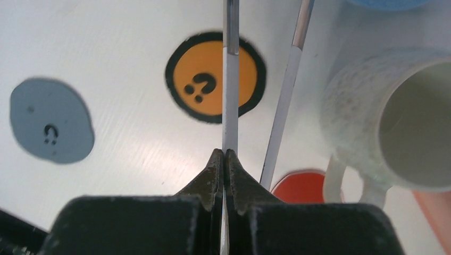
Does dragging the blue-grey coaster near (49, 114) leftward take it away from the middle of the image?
yes
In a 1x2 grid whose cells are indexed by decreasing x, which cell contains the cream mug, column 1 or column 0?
column 0
